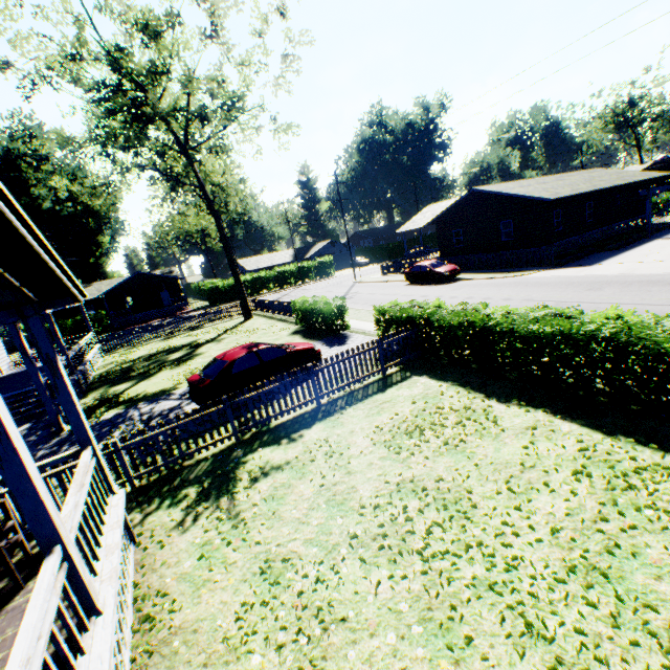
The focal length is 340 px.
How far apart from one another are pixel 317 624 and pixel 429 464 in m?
3.33

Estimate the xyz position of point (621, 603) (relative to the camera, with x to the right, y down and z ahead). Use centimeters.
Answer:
(318, 298, 372)

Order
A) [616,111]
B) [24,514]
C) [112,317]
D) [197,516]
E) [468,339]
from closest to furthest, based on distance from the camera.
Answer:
[24,514] → [197,516] → [468,339] → [112,317] → [616,111]

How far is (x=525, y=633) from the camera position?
3.63 m

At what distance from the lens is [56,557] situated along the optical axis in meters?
3.26

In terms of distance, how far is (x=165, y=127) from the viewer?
22.8 meters

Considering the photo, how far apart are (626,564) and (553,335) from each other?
4.81m

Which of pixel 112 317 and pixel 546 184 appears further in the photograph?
pixel 112 317

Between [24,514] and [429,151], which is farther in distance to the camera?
[429,151]

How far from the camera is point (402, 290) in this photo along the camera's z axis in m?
26.6

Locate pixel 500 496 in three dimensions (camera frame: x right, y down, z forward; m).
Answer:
(2.70, 2.63, 5.45)

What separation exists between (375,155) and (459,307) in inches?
3008

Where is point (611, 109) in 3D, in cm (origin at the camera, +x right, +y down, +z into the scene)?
(5117, -4169, 6191)

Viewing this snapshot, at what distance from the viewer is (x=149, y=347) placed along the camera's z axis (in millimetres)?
25766

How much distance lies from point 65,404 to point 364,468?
537 centimetres

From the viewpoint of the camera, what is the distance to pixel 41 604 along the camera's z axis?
2779 millimetres

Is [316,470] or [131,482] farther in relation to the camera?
[131,482]

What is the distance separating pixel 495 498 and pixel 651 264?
66.0 ft

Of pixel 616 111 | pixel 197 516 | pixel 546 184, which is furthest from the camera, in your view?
pixel 616 111

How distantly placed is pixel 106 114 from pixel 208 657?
28.3 metres

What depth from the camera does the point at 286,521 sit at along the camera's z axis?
5883 mm

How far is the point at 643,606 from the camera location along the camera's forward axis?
3643 millimetres

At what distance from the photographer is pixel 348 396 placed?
1021cm
